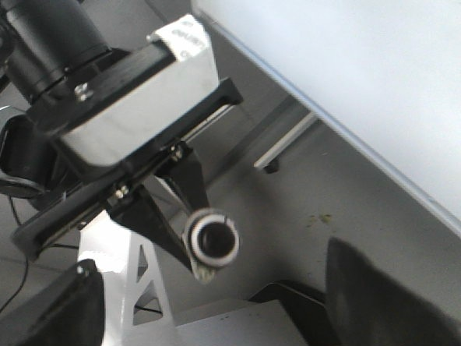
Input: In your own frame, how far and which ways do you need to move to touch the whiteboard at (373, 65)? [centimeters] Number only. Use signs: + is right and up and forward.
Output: [17.0, 3.8, 33.2]
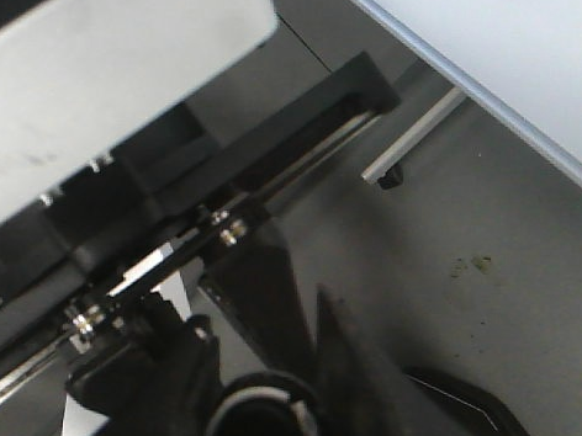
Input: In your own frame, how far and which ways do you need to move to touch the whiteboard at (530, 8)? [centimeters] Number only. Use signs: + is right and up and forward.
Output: [17.3, 4.3, 32.3]
